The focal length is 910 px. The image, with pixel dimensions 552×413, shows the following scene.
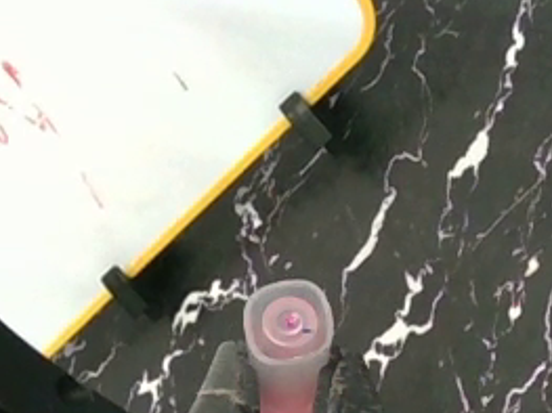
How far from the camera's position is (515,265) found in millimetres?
413

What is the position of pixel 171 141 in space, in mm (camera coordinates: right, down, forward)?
(-56, -35, 503)

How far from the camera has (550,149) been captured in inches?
16.57

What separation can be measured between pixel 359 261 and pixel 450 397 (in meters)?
0.091

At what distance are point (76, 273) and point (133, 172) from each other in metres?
0.076

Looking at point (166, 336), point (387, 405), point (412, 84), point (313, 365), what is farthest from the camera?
point (166, 336)

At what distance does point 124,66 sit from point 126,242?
0.337 ft

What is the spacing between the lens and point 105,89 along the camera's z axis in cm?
49.9

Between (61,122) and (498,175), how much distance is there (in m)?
0.238

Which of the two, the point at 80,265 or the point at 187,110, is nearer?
the point at 187,110

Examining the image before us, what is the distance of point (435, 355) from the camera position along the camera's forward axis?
16.73 inches

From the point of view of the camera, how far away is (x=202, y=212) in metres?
0.556

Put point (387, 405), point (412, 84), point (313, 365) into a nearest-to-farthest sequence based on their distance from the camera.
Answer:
point (313, 365)
point (387, 405)
point (412, 84)

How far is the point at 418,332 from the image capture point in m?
0.435

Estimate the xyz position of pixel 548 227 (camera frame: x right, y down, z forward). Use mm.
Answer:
(125, 10, 408)

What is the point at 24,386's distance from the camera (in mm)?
213

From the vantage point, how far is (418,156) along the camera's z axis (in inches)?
18.43

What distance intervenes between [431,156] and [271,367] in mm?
349

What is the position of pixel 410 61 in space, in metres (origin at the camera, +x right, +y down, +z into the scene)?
(0.073, -0.077, 0.490)

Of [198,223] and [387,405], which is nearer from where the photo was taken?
[387,405]

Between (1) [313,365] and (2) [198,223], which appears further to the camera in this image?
(2) [198,223]

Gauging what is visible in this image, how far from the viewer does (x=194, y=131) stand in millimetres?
499

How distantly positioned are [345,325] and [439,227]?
0.071 meters
